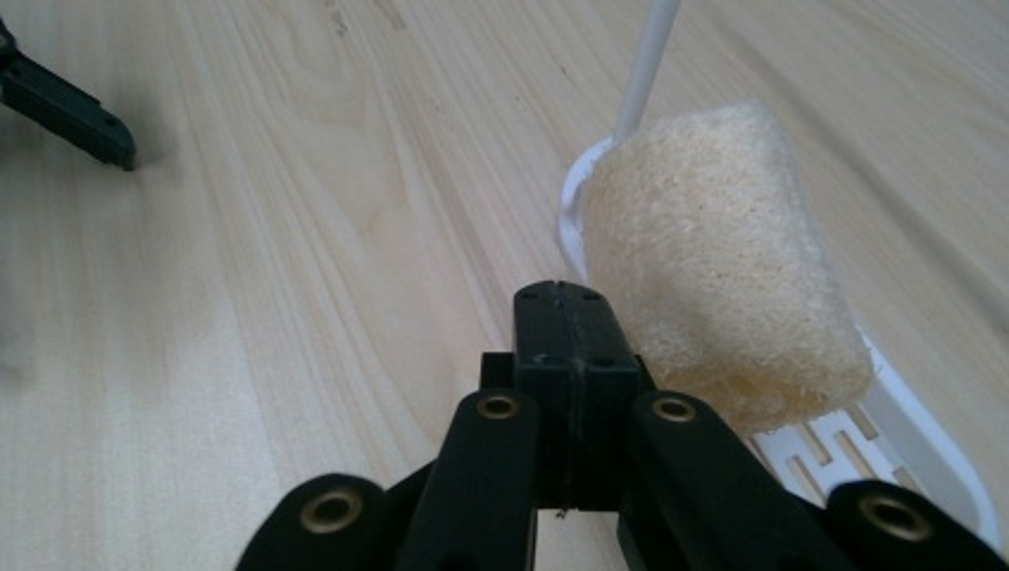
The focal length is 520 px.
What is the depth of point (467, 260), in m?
0.19
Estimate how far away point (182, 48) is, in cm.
23.8
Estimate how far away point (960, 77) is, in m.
0.24
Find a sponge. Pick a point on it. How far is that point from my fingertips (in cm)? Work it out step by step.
Where the fingertips would meet: at (544, 315), depth ~ 11.2 cm
Sponge: at (717, 270), depth ~ 11.6 cm
Ahead = object depth - fingertip depth = 11.6 - 11.2 = 0.4 cm
Right of the fingertips ~ 3.9 cm
Down from the fingertips ~ -1.0 cm
Distance = sqrt(ahead**2 + right**2 + down**2) = sqrt(0.4**2 + 3.9**2 + (-1.0)**2) = 4.0 cm
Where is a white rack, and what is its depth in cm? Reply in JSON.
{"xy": [941, 457], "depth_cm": 14.7}
